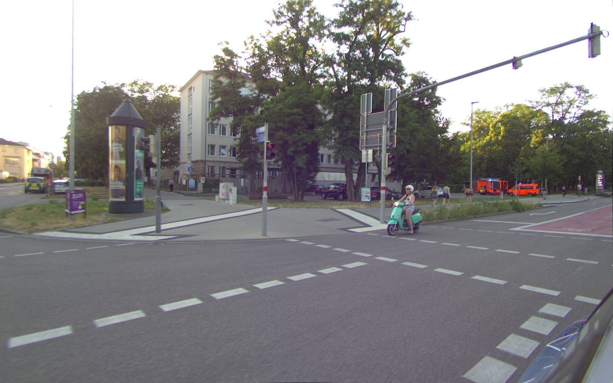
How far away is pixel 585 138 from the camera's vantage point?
5808 cm

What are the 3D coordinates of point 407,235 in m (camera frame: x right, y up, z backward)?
(3.46, -1.50, -10.43)

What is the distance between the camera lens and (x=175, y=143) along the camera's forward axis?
62.9 m

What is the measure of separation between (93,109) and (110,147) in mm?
21692

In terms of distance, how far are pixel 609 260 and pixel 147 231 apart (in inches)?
481

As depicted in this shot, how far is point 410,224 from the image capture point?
11.1 meters

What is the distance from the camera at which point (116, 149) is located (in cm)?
1479

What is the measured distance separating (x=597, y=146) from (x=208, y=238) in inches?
2983

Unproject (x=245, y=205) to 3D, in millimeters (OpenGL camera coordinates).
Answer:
(-3530, -1061, -19674)

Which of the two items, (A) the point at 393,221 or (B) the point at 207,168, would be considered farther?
(B) the point at 207,168

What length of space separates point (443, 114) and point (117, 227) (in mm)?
29049

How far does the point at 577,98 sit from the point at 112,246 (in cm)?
7809

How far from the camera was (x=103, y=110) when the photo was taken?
96.2 feet

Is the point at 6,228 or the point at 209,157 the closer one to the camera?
the point at 6,228

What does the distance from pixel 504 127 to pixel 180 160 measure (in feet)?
225

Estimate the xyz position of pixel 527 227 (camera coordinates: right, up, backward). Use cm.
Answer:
(860, -146, -1210)

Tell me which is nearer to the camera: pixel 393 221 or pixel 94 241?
pixel 94 241

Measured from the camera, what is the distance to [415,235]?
10260mm

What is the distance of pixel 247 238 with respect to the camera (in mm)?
9705

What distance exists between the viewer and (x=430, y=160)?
102 ft

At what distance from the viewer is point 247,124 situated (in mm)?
24614

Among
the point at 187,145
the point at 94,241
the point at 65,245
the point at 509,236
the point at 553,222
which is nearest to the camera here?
the point at 65,245

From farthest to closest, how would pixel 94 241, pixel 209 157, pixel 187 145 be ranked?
pixel 187 145 → pixel 209 157 → pixel 94 241
